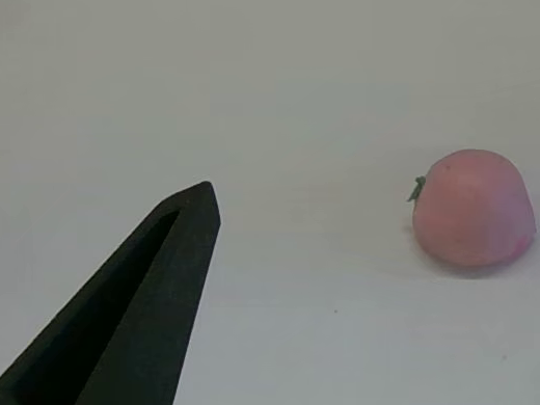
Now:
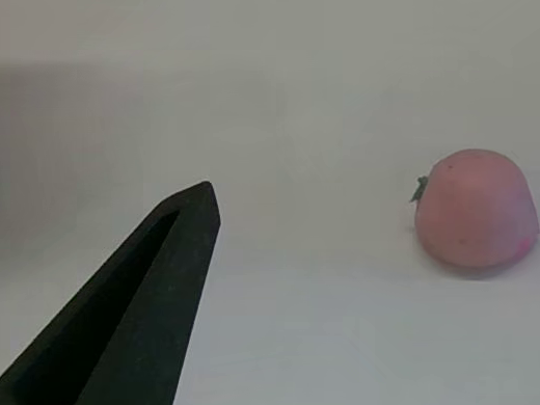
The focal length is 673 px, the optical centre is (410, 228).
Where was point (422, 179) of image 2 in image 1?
[419, 179]
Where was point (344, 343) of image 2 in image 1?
[342, 341]
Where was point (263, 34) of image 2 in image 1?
[261, 36]
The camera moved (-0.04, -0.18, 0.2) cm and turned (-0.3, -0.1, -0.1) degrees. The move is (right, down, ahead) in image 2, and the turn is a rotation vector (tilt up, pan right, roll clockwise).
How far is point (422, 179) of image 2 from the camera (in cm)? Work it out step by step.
Same point in image 1: (419, 179)
Lens distortion: small
With the camera's turn undone = (419, 179) rotated by (0.3, 0.1, 0.1) degrees = (420, 175)
Parallax in y = 175 - 179 = -4 px, too small to triangulate
Depth ≈ 37.4 cm
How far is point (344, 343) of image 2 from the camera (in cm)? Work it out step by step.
Same point in image 1: (342, 341)
Lens distortion: small
With the camera's turn undone = (342, 341) rotated by (0.3, 0.1, 0.1) degrees = (343, 337)
Parallax in y = 337 - 343 = -6 px, too small to triangulate
Depth ≈ 30.8 cm
